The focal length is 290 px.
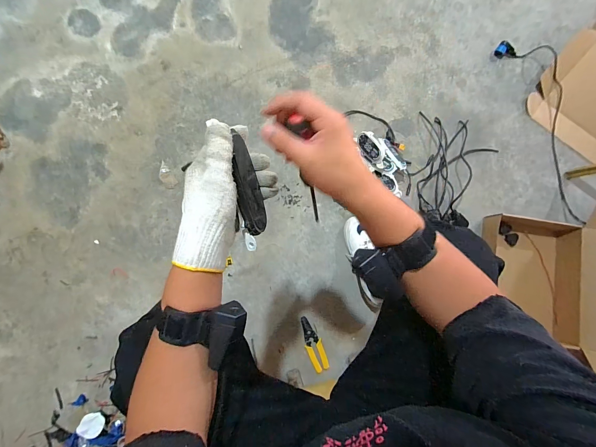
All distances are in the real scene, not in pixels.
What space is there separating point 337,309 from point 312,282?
10.7 centimetres

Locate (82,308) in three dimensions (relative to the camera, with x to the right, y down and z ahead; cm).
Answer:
(-62.6, 24.8, 85.4)

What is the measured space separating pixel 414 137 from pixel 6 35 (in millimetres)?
1320

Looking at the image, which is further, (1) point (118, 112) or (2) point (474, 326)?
(1) point (118, 112)

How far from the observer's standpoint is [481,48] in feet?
3.36

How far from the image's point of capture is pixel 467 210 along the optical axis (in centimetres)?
96.0

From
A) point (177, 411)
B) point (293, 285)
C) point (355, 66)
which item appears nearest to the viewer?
point (177, 411)

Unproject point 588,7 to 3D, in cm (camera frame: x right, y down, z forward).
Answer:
(106.8, -79.4, 108.1)

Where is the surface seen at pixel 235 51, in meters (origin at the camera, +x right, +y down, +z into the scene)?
(-0.203, -0.561, 0.958)

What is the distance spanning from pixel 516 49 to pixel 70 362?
1.74 metres

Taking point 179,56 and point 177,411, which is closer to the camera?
point 177,411

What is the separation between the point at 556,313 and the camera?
0.92m

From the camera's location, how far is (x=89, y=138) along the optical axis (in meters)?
0.90

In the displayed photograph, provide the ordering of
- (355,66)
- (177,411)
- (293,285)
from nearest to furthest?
(177,411) < (293,285) < (355,66)

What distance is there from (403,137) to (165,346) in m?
0.91

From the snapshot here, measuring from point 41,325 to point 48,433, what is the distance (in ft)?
0.96

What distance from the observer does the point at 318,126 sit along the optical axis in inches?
11.82

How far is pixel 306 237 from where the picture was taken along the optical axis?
2.990 feet

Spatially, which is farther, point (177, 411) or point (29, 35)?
point (29, 35)

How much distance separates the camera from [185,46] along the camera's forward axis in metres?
0.95

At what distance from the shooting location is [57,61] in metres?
0.92

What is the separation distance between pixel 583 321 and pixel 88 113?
1.70 m

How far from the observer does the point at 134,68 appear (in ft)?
3.09
